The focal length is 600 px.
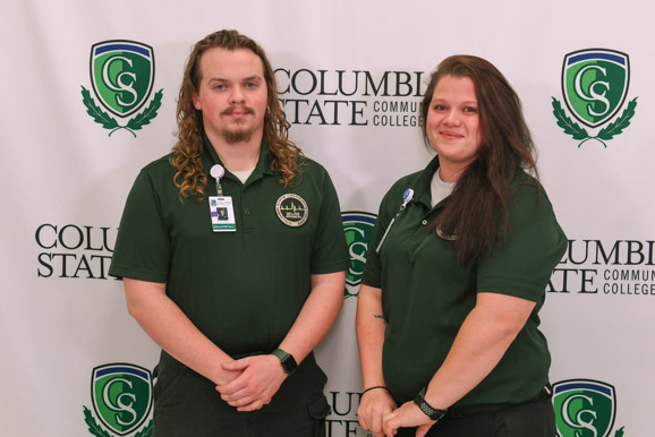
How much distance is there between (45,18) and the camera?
2.05 metres

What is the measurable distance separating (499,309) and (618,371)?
3.36 ft

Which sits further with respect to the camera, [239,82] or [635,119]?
[635,119]

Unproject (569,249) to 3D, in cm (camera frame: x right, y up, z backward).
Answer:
(85, -11, -211)

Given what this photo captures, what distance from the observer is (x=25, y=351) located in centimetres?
216

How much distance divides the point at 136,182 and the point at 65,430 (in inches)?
42.5

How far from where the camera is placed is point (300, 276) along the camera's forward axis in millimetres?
1743

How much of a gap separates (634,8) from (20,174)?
2.17 meters

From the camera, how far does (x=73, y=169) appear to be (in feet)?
6.93

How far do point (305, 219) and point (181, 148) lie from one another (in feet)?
1.34

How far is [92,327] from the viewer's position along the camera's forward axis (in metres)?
2.17

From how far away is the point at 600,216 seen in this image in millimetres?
2092

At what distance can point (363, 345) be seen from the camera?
1.72 m

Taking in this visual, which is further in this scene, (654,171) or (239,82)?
(654,171)

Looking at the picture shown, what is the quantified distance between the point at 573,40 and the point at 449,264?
1.06m

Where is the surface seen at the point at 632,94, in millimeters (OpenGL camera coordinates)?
(1036, 421, -2045)

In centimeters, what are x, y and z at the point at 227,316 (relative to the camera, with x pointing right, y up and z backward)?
(-28, -27, -166)

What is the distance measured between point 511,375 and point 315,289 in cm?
60

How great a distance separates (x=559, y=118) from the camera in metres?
2.07

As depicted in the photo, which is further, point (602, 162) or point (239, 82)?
point (602, 162)

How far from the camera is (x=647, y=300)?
2.10 m
